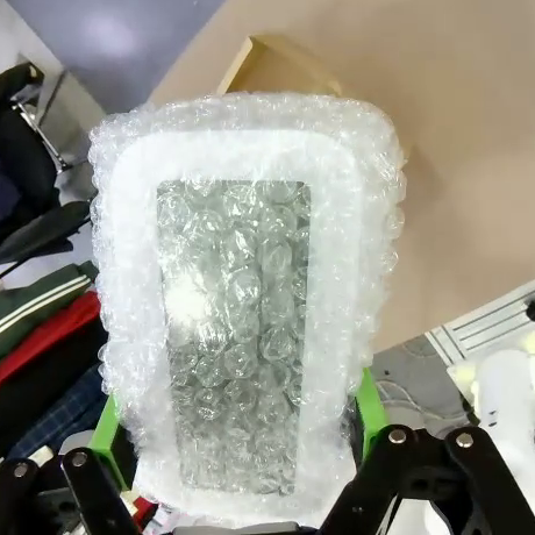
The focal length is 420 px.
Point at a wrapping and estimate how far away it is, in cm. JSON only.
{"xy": [248, 218], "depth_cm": 9.8}
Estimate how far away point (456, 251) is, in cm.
56.4
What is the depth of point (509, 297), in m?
0.675
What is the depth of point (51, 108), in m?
2.001
